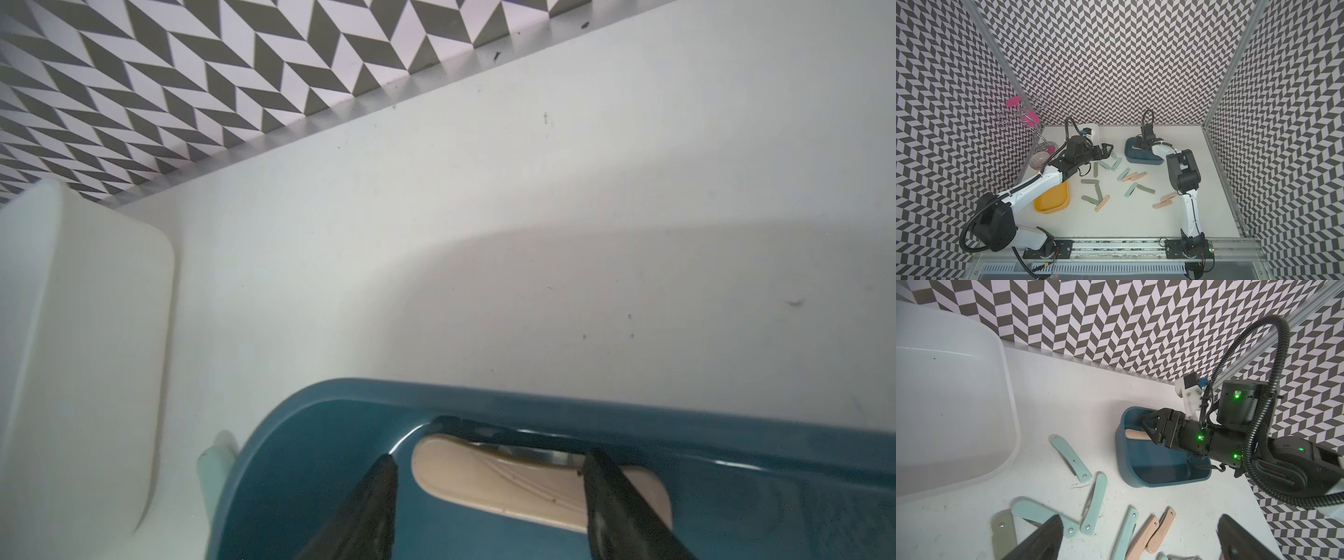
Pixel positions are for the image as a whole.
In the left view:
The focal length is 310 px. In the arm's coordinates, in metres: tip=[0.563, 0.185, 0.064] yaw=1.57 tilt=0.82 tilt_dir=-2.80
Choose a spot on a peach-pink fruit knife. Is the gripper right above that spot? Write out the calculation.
Peach-pink fruit knife: pixel (509, 481)
Spot straight below the gripper: (490, 458)
Error right in the image ≈ 0.006 m
Error up in the image ≈ -0.006 m
Image right, in the arm's axes = (cos(yaw), sin(yaw)) = (cos(1.57), sin(1.57)) = (0.001, 1.000)
Image up, in the arm's axes = (-sin(yaw), cos(yaw)) = (-1.000, 0.001)
Move = error right × image right + error up × image up = 0.006 × (0.001, 1.000) + (-0.006) × (-1.000, 0.001) = (0.006, 0.006) m
New position = tip + move = (0.563, 0.185) + (0.006, 0.006) = (0.569, 0.191) m
Length of the move = √(0.006² + 0.006²) = 0.008 m
Lined up (within 0.02 m)? 0.008 < 0.02, so yes
